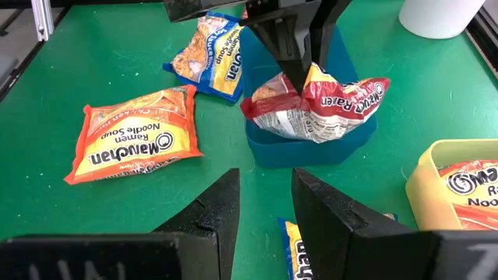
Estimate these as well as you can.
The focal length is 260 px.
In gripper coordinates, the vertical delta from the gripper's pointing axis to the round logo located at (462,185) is 2.5 inches down.
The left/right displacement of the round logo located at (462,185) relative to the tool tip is 7.2 inches right.
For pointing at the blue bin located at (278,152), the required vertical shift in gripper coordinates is down.
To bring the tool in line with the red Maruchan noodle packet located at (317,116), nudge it right.
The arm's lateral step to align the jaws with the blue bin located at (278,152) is 0.8 inches right.
